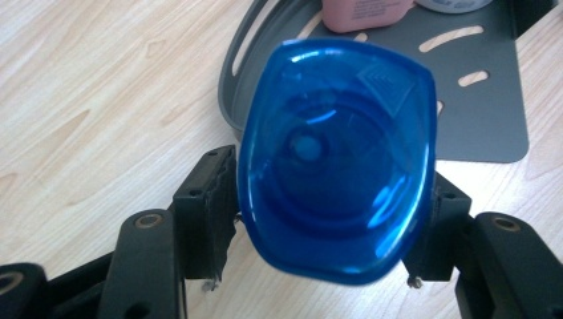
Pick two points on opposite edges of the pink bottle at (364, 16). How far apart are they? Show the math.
True span ≈ 6.1 cm
Edge pixels: (323, 16), (402, 16)
Span in pixels = 402 - 323 = 79 px
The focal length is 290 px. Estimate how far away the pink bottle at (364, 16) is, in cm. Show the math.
Distance = focal length * true span / span in pixels = 290 * 6.1 / 79 = 22.4 cm
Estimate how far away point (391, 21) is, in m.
0.224
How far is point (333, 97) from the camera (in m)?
0.083
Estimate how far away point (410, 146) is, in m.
0.079
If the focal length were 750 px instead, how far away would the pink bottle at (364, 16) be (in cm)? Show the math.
Distance = focal length * true span / span in pixels = 750 * 6.1 / 79 = 57.9 cm
